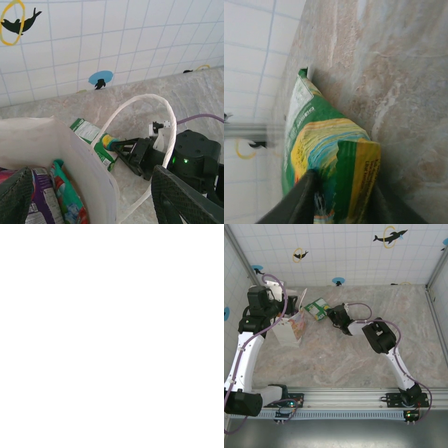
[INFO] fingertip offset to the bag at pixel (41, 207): Left 0.071 metres; down 0.171 metres; forward 0.101 metres
